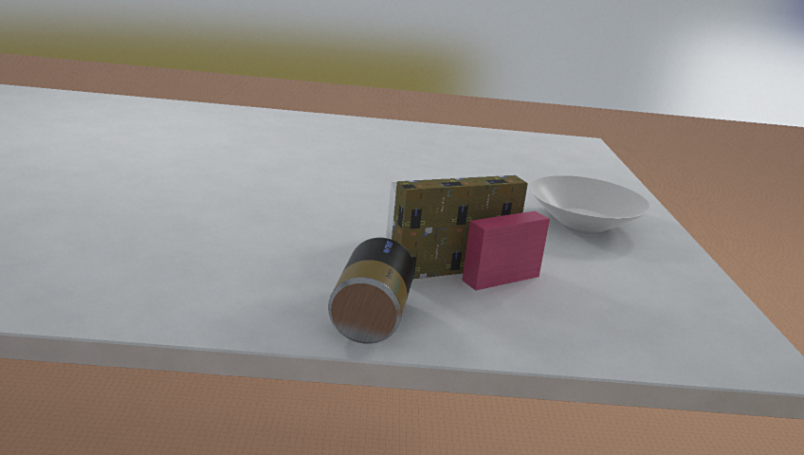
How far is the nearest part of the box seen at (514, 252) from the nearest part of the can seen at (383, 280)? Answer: about 8.6cm
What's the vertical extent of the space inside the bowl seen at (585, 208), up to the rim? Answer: about 3.9cm
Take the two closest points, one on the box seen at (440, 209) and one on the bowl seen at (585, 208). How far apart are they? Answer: about 12.2cm
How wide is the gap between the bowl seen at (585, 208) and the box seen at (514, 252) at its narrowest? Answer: about 12.4cm
